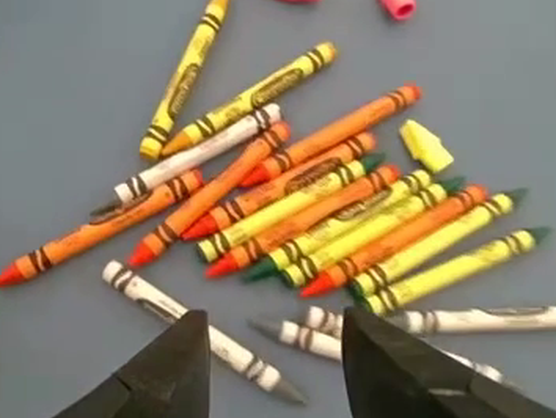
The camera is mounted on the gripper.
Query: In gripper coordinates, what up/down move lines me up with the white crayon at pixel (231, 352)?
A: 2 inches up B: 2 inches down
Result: B
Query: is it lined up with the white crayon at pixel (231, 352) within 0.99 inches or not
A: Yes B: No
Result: B
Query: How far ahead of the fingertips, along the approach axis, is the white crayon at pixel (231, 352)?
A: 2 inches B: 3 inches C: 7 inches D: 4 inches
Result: B
